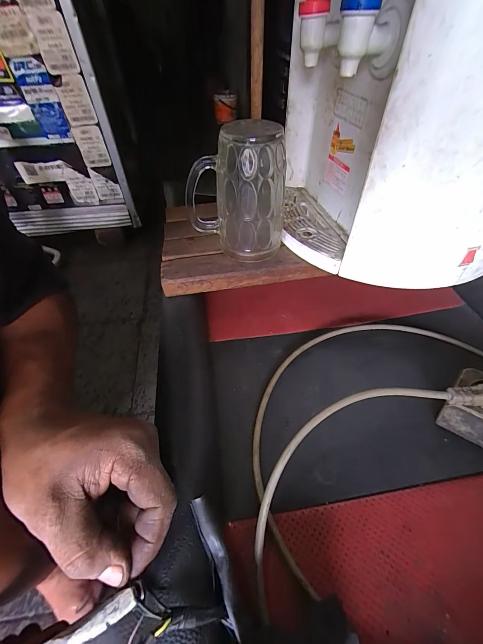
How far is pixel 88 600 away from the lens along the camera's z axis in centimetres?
38.9

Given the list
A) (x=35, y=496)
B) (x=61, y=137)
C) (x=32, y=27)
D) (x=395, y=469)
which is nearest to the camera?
(x=35, y=496)

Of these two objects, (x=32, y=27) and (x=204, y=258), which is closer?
(x=204, y=258)

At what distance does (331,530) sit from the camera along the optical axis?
0.22m

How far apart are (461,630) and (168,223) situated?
1.558ft

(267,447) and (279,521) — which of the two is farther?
(267,447)

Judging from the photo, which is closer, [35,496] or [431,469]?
[35,496]

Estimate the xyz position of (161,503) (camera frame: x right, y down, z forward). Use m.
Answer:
(-0.047, 0.107, 0.169)

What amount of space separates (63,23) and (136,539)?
102.2cm

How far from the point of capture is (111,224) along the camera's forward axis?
103.1 centimetres

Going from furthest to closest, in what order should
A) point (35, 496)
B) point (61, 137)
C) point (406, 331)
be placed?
point (61, 137)
point (406, 331)
point (35, 496)

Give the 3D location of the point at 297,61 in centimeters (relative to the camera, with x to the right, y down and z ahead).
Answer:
(6.3, -29.0, 32.0)

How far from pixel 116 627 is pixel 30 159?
1.12 metres

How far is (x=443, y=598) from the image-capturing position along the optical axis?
19.8 cm

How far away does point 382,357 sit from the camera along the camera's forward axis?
33.2 cm

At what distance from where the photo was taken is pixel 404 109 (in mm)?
206

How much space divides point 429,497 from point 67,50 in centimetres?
110.1

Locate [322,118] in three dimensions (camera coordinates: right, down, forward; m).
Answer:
(0.100, -0.251, 0.353)

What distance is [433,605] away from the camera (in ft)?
0.64

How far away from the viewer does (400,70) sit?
7.73 inches

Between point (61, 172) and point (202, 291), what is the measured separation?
875mm

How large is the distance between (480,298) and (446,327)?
58 millimetres

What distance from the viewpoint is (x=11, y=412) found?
0.20 m
